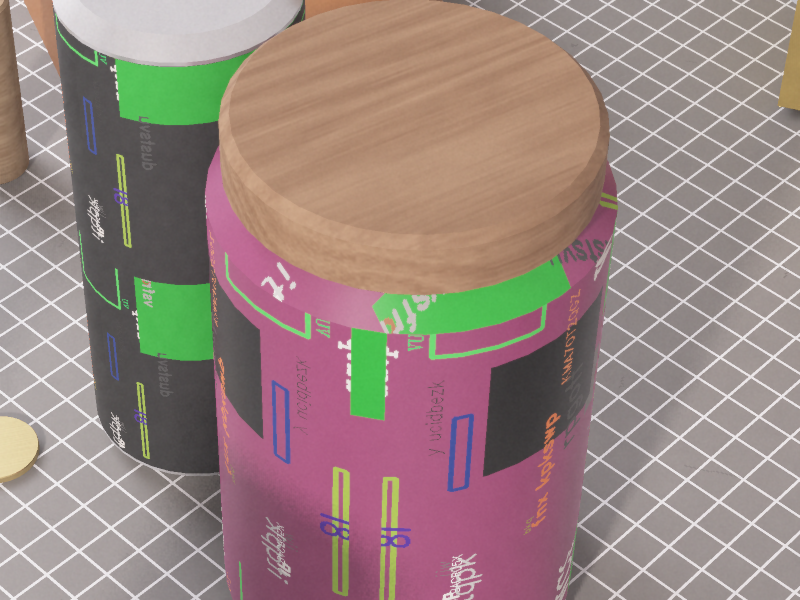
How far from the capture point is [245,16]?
0.433 m

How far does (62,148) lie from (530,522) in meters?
0.226

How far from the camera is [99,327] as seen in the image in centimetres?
49.5

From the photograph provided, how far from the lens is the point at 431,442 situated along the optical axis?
0.410m

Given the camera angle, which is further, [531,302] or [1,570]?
[1,570]

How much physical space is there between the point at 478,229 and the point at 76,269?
0.217 metres

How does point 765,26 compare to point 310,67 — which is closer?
point 310,67

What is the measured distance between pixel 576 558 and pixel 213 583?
86mm

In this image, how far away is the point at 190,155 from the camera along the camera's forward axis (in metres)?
0.445

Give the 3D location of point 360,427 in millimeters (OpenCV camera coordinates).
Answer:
(-8, 24, 409)

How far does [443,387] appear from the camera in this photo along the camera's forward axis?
1.313 ft

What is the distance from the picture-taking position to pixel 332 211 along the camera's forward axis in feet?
1.257

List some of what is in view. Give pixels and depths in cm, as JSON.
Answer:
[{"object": "jar", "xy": [407, 305], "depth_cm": 39.0}]

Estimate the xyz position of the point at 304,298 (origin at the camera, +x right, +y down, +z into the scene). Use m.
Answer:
(-0.018, 0.000, 0.393)

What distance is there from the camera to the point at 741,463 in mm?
528

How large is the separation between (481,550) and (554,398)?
4.0cm

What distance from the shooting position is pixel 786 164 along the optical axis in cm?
61.1

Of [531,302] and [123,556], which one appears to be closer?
[531,302]
